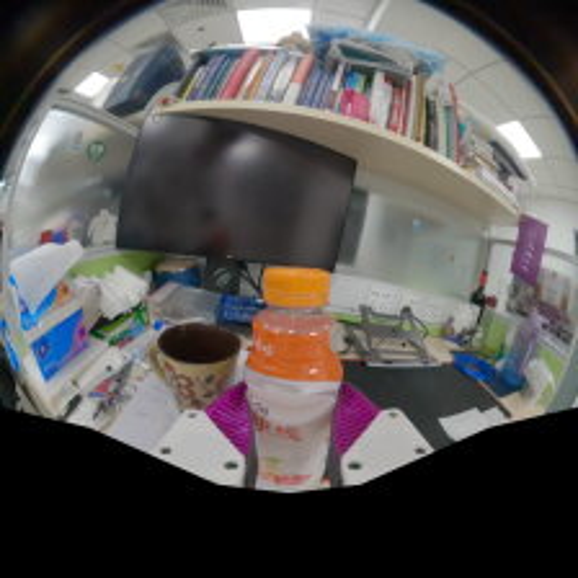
Q: Taking x to grow rightward, would the offset dx = x_centre - x_object for the mug be positive or negative?
A: positive
Q: Suppose someone exchanges the positions of the mug and the orange cap at 298,287; where would the mug sit relative to the orange cap at 298,287 in the photo, left or right?
A: right
Q: Considering only the mug and the orange cap at 298,287, is the mug in the foreground or the background?
A: the background
